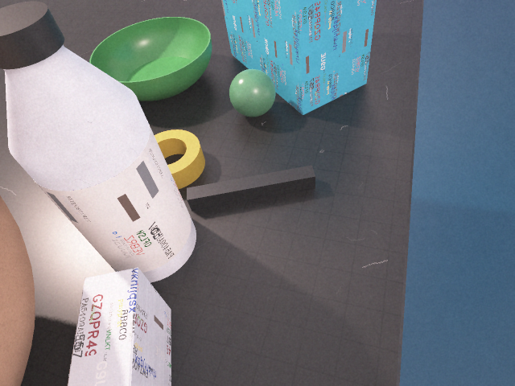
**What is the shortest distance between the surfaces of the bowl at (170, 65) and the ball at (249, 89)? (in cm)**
roughly 4 cm

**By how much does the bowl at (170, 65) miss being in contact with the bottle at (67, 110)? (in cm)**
roughly 12 cm

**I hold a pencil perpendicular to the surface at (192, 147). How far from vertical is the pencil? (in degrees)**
roughly 0 deg

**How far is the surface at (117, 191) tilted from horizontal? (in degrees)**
roughly 90 deg

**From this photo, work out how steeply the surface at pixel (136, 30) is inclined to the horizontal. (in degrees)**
roughly 85 deg

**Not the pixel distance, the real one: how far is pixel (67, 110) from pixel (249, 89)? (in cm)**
roughly 19 cm

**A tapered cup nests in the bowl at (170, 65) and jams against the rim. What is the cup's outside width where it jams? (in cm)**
roughly 12 cm

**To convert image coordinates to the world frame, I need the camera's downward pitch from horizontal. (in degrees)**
roughly 50 deg

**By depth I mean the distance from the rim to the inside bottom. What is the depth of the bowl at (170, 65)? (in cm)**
roughly 4 cm

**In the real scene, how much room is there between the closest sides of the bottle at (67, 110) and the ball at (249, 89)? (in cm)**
roughly 11 cm

